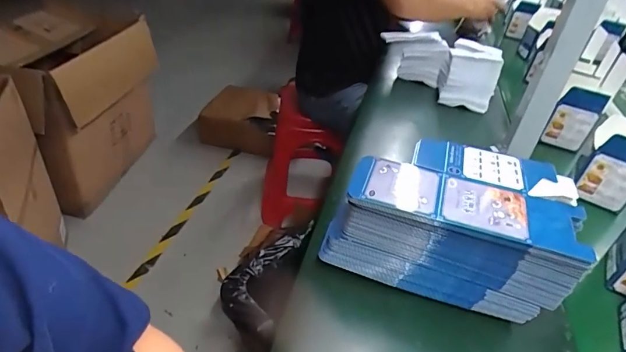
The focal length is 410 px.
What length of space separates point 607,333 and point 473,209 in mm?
270

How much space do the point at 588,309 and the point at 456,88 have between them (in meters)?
0.473

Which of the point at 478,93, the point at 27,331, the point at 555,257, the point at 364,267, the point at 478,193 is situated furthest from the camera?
the point at 478,93

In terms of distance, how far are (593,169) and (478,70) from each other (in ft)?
0.948

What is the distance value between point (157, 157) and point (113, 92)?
254mm

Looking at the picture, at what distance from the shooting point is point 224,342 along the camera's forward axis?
1.212 m

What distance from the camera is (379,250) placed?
0.470m

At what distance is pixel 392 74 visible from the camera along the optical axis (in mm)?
925

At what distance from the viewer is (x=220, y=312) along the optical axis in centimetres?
122.9

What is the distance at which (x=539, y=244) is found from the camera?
38.4 centimetres

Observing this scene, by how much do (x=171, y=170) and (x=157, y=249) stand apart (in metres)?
0.279

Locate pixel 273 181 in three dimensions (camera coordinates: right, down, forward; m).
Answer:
(-0.142, 0.020, 1.452)

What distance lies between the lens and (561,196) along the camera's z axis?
17.58 inches

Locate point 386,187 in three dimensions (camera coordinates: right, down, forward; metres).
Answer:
(0.079, 0.012, 0.439)

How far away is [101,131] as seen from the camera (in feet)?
4.664

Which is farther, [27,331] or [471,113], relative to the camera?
[471,113]

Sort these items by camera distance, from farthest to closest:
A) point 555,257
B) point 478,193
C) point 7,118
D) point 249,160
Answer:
point 249,160
point 7,118
point 478,193
point 555,257

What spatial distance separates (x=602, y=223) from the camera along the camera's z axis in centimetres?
66.0

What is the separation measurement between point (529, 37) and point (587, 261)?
0.904 metres

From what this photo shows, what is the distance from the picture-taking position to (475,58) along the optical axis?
0.797 metres

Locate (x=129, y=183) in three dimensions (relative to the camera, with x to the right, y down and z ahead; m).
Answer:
(-0.629, 0.027, 1.394)

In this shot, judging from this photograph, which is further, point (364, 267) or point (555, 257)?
point (364, 267)

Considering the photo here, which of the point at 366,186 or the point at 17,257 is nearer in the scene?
the point at 17,257
